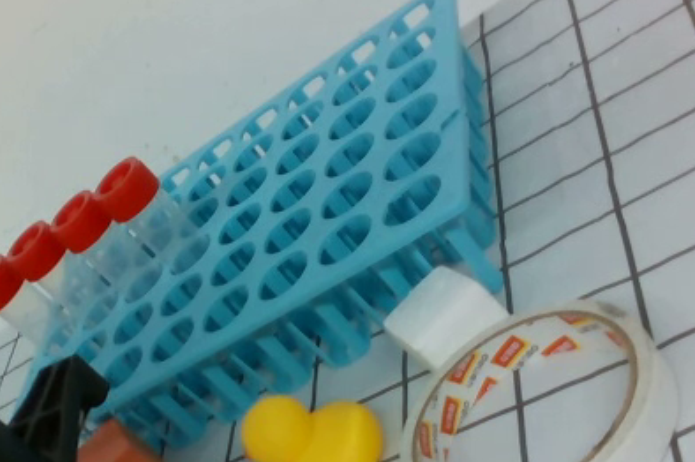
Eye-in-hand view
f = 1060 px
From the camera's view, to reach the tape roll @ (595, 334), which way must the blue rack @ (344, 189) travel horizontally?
right
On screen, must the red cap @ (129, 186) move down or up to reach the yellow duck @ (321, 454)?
down
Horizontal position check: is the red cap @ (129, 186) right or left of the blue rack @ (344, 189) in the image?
left
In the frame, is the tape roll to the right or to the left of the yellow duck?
right
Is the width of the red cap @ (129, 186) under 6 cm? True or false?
true
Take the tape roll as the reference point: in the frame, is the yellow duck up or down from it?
down
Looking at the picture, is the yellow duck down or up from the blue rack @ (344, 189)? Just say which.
down
